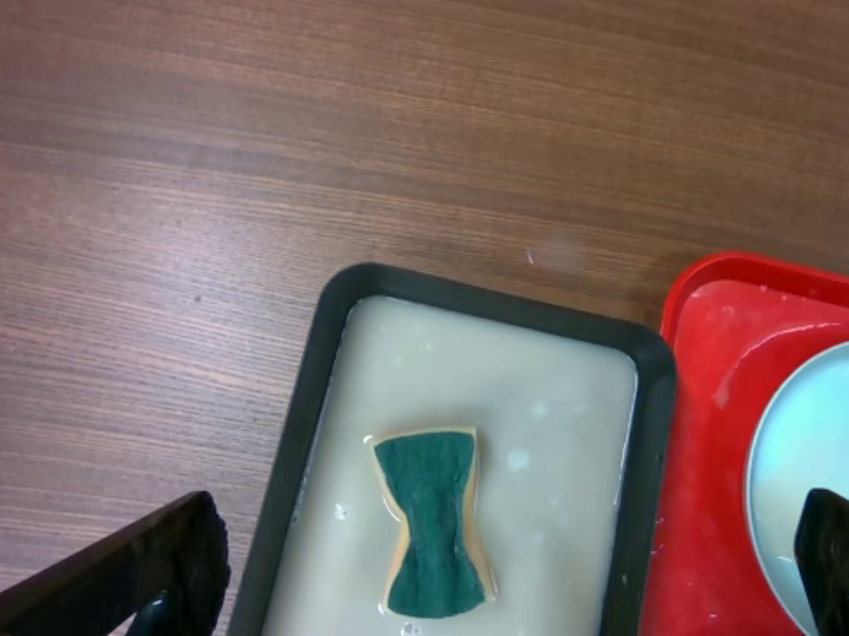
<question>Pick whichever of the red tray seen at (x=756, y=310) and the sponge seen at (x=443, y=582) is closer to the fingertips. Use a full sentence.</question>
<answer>Of the red tray seen at (x=756, y=310) and the sponge seen at (x=443, y=582), the one closer to the gripper's fingertips is the sponge.</answer>
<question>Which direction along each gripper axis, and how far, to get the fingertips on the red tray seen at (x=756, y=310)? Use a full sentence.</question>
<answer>It's 15.0 cm to the right, 7.7 cm down and 24.7 cm forward.</answer>
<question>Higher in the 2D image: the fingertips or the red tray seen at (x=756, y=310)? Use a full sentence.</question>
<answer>In the 2D image, the red tray seen at (x=756, y=310) appears higher than the fingertips.</answer>
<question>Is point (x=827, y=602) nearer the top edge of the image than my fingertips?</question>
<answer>No.</answer>
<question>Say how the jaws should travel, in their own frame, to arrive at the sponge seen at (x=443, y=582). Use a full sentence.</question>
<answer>Move the gripper 3.3 cm to the left, 16.5 cm down and 12.3 cm forward.</answer>
